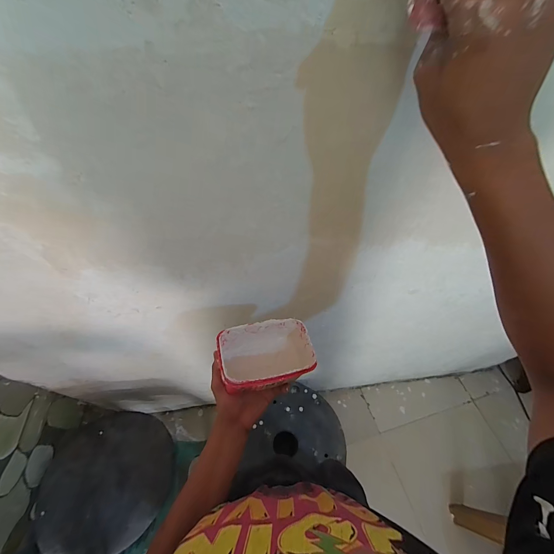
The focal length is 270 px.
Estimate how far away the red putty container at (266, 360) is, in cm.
47.0
